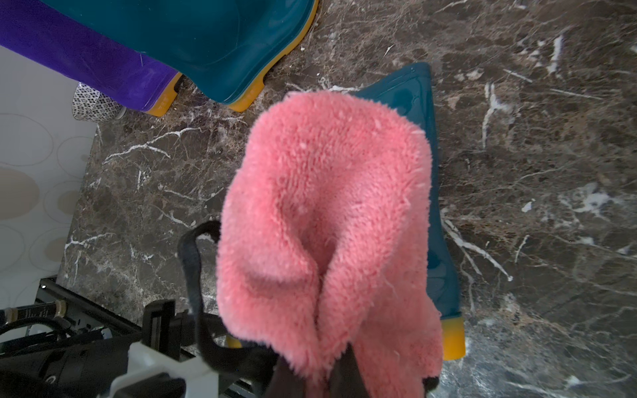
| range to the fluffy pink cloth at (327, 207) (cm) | 7.8 |
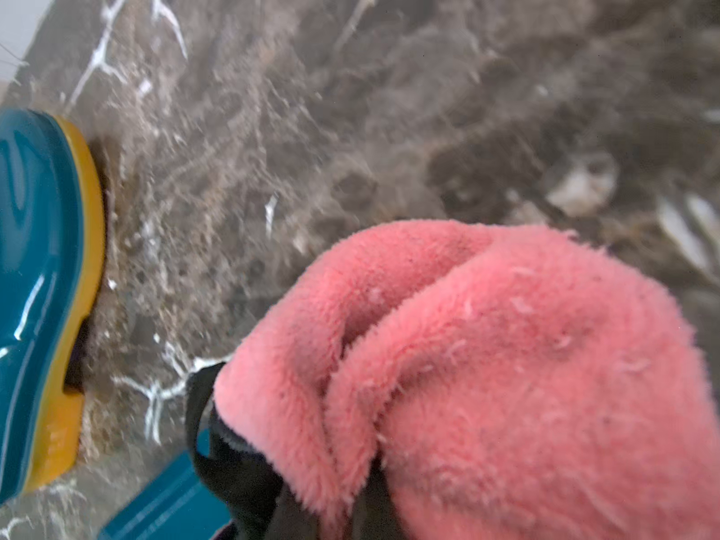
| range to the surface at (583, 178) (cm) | 8.8 |
